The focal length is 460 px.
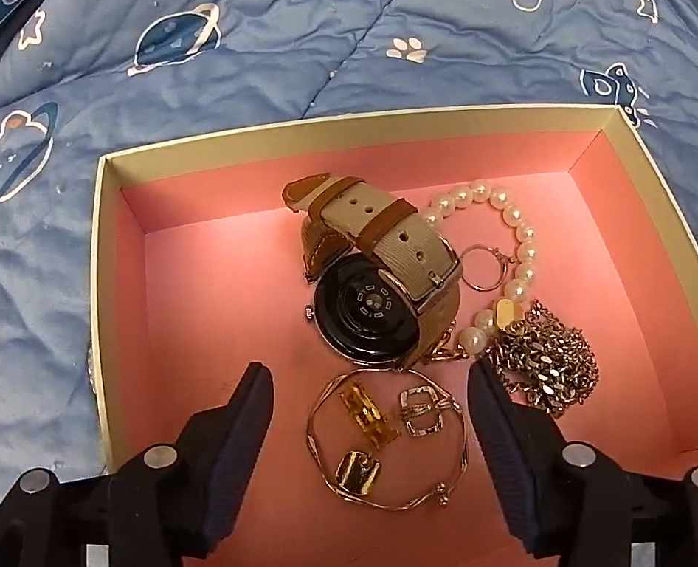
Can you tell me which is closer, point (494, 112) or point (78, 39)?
point (494, 112)

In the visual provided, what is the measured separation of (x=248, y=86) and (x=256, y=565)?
0.193m

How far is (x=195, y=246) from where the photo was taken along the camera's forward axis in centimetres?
16.2

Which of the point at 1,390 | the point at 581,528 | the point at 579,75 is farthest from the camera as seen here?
the point at 579,75

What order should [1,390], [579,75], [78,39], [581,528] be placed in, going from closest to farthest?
[581,528], [1,390], [78,39], [579,75]

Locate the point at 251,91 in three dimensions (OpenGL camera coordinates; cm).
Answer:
(-4.5, 8.6, -18.9)

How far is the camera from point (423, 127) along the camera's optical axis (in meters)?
0.146

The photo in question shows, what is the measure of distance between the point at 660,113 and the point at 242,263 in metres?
0.267

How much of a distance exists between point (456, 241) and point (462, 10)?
0.134 metres

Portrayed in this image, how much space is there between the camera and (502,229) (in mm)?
178

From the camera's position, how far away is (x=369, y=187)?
4.66 inches

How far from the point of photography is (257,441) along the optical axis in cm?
10.3

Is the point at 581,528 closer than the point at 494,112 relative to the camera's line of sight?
Yes

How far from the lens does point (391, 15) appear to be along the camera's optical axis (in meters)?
0.208

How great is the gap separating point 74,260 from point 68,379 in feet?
0.149

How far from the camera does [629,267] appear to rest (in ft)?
0.559

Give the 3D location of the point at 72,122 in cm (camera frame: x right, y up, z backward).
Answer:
(-12.9, 7.1, -17.1)

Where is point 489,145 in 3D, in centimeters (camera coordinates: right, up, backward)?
(5.4, 5.3, -16.4)

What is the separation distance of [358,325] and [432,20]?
0.169 metres

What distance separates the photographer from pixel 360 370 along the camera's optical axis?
0.150 m

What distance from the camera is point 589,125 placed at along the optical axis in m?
0.162

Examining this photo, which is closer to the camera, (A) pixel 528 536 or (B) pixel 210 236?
(A) pixel 528 536

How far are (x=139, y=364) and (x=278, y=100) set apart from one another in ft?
0.419
